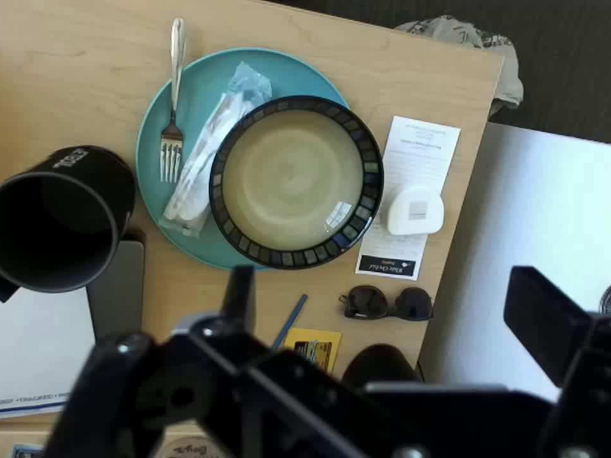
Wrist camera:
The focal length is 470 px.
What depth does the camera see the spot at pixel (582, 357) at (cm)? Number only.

9.9

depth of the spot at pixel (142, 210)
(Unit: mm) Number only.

555

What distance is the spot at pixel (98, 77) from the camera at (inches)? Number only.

19.7

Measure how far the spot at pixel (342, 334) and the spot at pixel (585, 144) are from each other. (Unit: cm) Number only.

40.5

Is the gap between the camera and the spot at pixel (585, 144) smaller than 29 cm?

No.

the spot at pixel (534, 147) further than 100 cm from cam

No.

